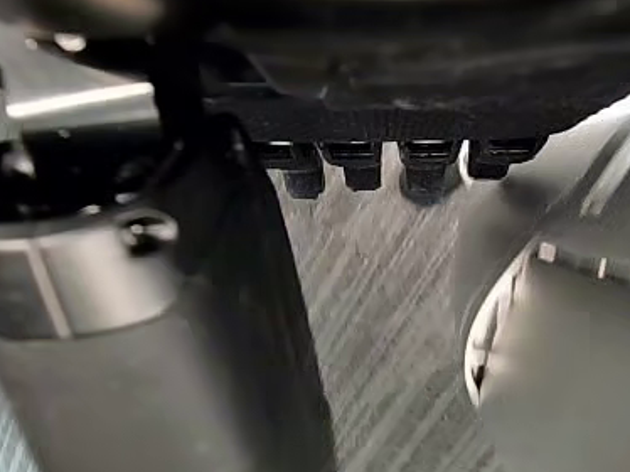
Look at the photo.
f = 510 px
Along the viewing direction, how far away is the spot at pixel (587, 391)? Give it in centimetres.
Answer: 11.3 centimetres
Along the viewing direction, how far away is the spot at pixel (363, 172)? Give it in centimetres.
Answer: 12.0 centimetres
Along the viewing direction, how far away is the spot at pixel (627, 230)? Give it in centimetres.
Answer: 12.4 centimetres
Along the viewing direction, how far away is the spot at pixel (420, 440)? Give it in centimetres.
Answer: 71.9 centimetres
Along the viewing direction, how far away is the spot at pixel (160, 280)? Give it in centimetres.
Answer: 5.2 centimetres
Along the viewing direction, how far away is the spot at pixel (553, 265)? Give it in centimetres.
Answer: 13.6 centimetres
